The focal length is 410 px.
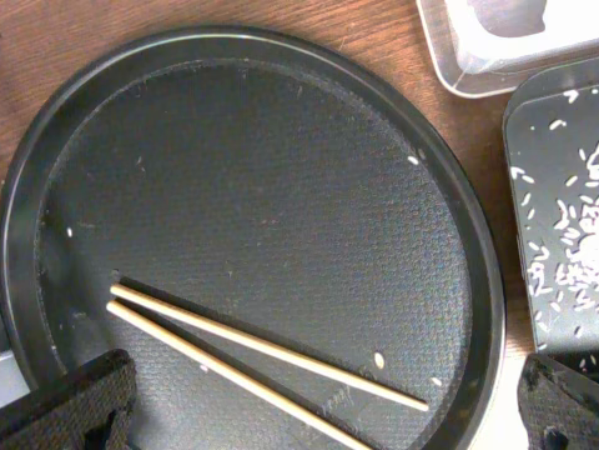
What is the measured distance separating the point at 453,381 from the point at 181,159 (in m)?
0.23

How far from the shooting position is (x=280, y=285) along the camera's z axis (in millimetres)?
276

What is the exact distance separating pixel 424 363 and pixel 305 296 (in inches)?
3.48

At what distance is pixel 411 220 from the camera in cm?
24.3

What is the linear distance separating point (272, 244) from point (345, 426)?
137 millimetres

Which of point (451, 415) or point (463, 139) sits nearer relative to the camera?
point (463, 139)

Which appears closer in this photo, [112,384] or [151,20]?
[112,384]

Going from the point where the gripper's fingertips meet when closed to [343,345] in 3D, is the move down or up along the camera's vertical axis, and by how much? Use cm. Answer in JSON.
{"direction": "down", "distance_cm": 4.6}

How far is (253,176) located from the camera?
0.879 ft

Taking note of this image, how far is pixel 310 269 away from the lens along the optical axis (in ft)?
0.88

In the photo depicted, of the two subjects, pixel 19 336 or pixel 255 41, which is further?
pixel 19 336

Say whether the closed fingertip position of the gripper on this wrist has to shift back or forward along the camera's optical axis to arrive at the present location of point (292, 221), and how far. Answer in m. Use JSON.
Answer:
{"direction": "forward", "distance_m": 0.171}

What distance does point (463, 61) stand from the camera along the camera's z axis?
0.21 meters

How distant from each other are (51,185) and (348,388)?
26.5cm

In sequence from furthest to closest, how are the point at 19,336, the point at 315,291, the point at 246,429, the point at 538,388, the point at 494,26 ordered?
the point at 19,336 > the point at 246,429 > the point at 315,291 > the point at 494,26 > the point at 538,388

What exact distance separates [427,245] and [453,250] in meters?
0.02

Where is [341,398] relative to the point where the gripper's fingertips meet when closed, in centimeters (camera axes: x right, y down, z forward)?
(2.3, 8.4, 18.3)

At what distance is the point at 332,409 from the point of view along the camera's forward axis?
28.1cm

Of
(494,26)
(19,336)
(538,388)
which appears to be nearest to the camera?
(538,388)

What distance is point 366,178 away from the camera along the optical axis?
9.71 inches

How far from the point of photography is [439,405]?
25.7 cm

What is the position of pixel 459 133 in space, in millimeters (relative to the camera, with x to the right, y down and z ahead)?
(94, -53, 230)

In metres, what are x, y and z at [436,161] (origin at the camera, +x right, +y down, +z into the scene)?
(0.078, -0.036, 0.227)

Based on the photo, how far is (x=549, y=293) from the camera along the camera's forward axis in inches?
8.99

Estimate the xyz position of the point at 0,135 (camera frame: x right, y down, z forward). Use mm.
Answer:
(-231, -69, 326)

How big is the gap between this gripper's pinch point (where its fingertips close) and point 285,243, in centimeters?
17.7

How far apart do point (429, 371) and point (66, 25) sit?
0.34 meters
